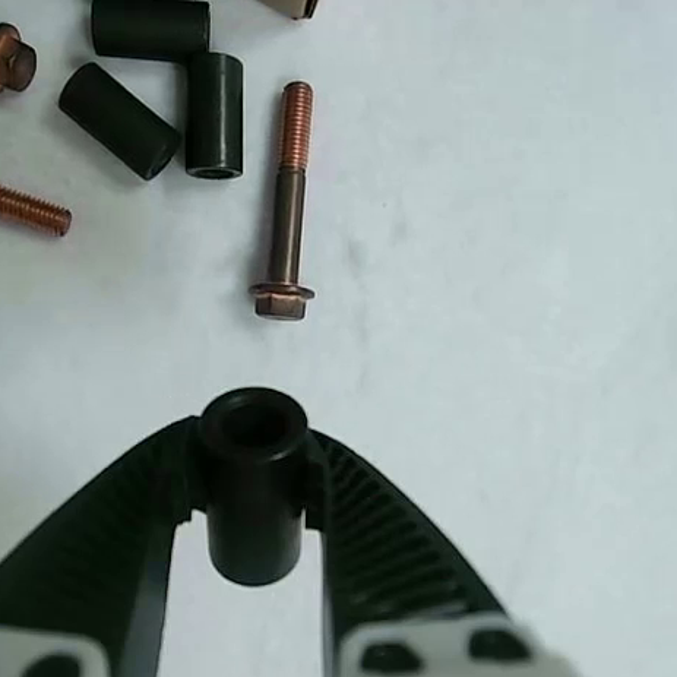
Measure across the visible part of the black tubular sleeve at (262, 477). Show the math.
True size ≈ 4.0 cm
Endpoints: (257, 387), (268, 584)
Size in the image = sqrt((268 - 257)^2 + (584 - 387)^2) = 197 px
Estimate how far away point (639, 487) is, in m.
0.22
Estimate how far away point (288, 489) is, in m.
0.12
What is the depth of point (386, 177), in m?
0.21
